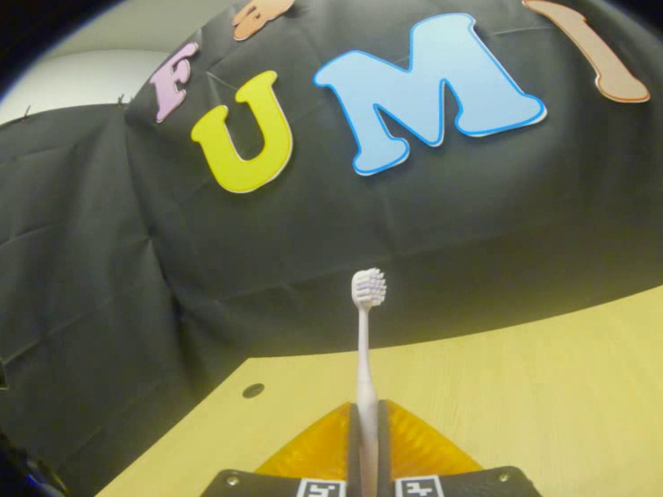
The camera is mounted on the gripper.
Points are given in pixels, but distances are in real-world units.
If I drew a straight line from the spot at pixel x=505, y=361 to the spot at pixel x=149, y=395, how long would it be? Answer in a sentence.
The distance separating the spot at pixel x=505, y=361 and the spot at pixel x=149, y=395 is roughly 114.5 cm.
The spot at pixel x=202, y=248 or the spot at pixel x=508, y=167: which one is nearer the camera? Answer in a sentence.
Measured from the camera, the closer of the spot at pixel x=202, y=248 and the spot at pixel x=508, y=167 is the spot at pixel x=508, y=167.
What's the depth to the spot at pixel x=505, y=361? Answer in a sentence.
Looking through the camera, the spot at pixel x=505, y=361 is about 34.2 cm away.
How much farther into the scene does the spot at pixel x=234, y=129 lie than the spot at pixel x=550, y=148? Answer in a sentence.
Seen from the camera, the spot at pixel x=234, y=129 lies further off than the spot at pixel x=550, y=148 by about 35.7 cm.
